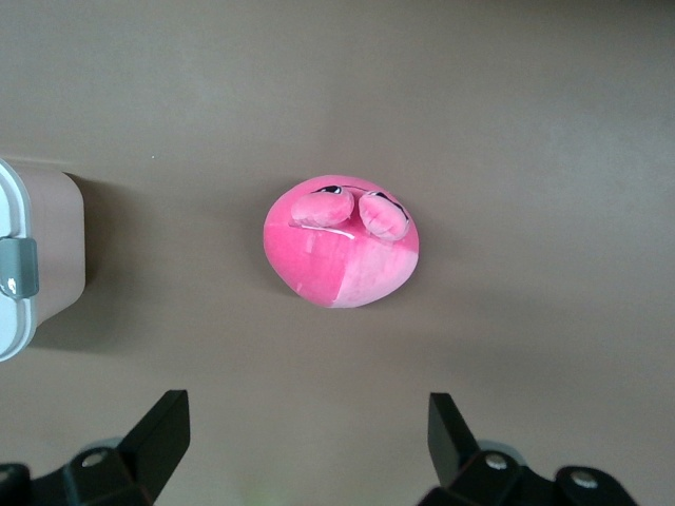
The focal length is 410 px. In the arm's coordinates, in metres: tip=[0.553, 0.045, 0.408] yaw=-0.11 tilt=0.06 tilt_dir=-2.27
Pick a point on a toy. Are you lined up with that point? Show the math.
Toy: pixel (341, 239)
Where the gripper would land: (336, 265)
Error right in the picture: about 0.006 m
Error up in the picture: about 0.030 m
Picture right, in the arm's axes = (cos(yaw), sin(yaw)) = (cos(-0.11), sin(-0.11)) = (0.994, -0.110)
Picture up, in the arm's axes = (-sin(yaw), cos(yaw)) = (0.110, 0.994)
Move = error right * picture right + error up * picture up = 0.006 * (0.994, -0.110) + 0.030 * (0.110, 0.994) = (0.009, 0.029) m
Goal = tip + move = (0.553, 0.045) + (0.009, 0.029) = (0.562, 0.074) m
Length of the move = sqrt(0.009^2 + 0.029^2) = 0.030 m
Lined up (within 0.02 m)? 0.030 >= 0.02, so no
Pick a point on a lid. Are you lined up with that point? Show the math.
Lid: pixel (17, 245)
Where the gripper would land: (336, 265)
Error right in the picture: about -0.315 m
Error up in the picture: about 0.033 m
Picture right, in the arm's axes = (cos(yaw), sin(yaw)) = (cos(-0.11), sin(-0.11)) = (0.994, -0.110)
Picture up, in the arm's axes = (-sin(yaw), cos(yaw)) = (0.110, 0.994)
Move = error right * picture right + error up * picture up = -0.315 * (0.994, -0.110) + 0.033 * (0.110, 0.994) = (-0.309, 0.067) m
Goal = tip + move = (0.553, 0.045) + (-0.309, 0.067) = (0.244, 0.112) m
Length of the move = sqrt((-0.309)^2 + 0.067^2) = 0.316 m
Lined up (within 0.02 m)? 0.316 >= 0.02, so no
